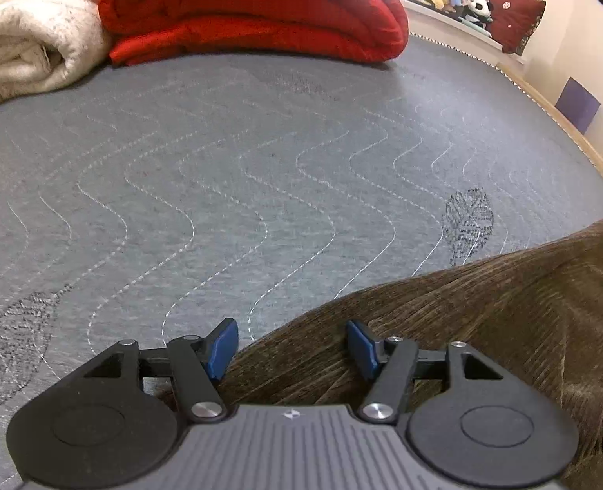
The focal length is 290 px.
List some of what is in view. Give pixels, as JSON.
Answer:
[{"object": "pants", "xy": [440, 326]}]

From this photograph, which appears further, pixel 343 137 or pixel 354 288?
pixel 343 137

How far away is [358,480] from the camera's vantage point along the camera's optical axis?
4.0cm

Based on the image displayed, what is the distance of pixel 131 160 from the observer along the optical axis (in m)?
0.244

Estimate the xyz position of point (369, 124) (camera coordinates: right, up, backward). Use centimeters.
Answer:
(8.7, 15.3, -33.8)

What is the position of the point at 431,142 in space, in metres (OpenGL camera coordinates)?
(0.172, 0.137, -0.340)

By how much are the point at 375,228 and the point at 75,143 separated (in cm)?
35.0

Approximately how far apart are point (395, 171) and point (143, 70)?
1.475 feet

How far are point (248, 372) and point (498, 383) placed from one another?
0.105 m

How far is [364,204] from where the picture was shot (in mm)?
248

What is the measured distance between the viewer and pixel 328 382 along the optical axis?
0.127 meters

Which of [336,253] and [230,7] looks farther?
[230,7]

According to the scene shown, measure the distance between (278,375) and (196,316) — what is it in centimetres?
7.1

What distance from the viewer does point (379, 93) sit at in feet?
1.334

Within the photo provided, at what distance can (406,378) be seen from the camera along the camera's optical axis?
7.3 centimetres

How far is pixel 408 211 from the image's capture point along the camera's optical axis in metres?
0.253

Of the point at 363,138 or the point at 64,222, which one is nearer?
the point at 64,222

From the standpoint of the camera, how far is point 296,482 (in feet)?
0.130
